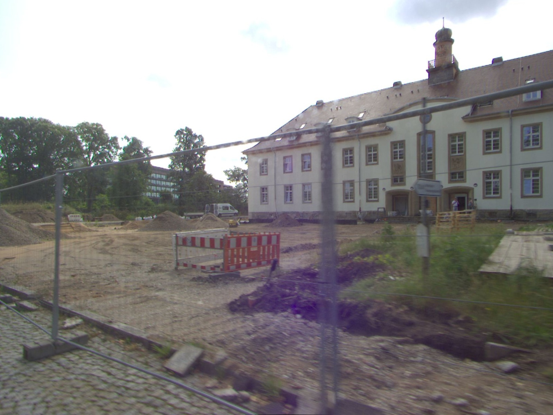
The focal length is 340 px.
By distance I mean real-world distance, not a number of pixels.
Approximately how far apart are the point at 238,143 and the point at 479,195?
34952 mm

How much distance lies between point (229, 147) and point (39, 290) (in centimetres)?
751

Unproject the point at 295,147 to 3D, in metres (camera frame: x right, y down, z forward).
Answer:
(2.54, -7.55, 44.49)

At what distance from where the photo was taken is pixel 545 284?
433cm

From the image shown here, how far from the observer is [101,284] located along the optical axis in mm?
8433

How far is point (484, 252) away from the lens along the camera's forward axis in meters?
5.91

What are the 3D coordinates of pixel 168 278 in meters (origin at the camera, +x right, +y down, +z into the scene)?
(-2.84, 1.80, 9.03)

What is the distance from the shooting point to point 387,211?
1447 inches

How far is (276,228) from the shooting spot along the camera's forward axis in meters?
33.6

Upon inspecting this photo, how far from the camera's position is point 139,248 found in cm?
1791

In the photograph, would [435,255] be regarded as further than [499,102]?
Yes

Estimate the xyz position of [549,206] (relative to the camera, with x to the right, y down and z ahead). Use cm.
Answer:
(2324, -6, 2817)

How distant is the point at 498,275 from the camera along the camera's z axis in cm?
459

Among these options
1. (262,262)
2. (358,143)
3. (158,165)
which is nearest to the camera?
(158,165)

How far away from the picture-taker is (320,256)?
1128 centimetres

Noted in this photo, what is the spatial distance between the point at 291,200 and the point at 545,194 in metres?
26.8

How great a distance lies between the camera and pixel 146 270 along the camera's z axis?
1027 cm

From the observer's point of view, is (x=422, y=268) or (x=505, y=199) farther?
(x=505, y=199)

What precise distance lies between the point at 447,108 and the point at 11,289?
8.42m

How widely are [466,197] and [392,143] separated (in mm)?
9170

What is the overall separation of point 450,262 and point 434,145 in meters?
32.0

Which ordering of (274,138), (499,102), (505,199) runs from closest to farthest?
(499,102), (274,138), (505,199)

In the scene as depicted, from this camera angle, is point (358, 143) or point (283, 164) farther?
point (283, 164)
